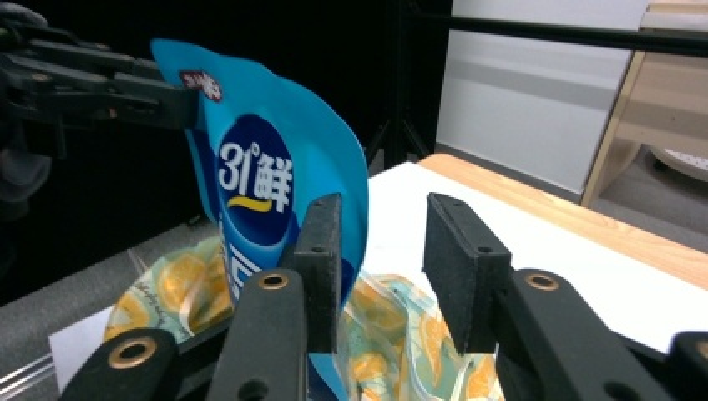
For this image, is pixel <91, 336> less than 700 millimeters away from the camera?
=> Yes
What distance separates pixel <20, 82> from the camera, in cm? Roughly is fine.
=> 17 centimeters or so.
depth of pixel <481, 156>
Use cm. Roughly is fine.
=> Pixel <481, 156> sits about 168 centimeters away.
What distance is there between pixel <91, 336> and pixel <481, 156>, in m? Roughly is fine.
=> I get 1.61 meters.
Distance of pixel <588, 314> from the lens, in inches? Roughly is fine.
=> 2 inches.
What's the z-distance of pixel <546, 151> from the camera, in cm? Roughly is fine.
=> Approximately 144 centimeters.
